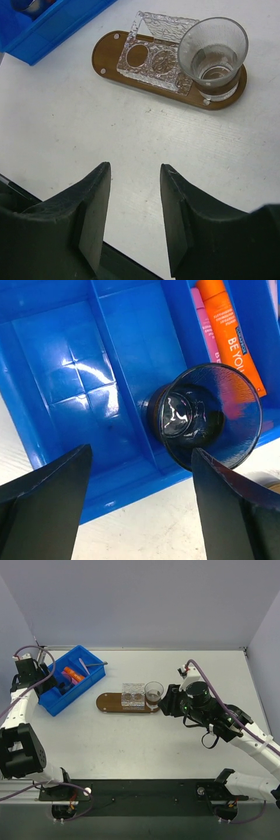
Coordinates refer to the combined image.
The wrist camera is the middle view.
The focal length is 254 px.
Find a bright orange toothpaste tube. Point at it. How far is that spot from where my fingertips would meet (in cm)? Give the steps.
Where the fingertips would meet: pixel (140, 452), depth ≈ 14.9 cm
Bright orange toothpaste tube: pixel (230, 331), depth ≈ 27.2 cm
Ahead = object depth - fingertip depth = 27.2 - 14.9 = 12.3 cm
Right of the fingertips ≈ 9.3 cm
Down from the fingertips ≈ -11.7 cm
Straight-line distance = sqrt(ahead^2 + right^2 + down^2) = sqrt(12.3^2 + 9.3^2 + (-11.7)^2) = 19.4 cm
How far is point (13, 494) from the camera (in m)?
0.077
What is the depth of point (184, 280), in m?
0.228
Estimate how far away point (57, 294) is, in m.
0.221
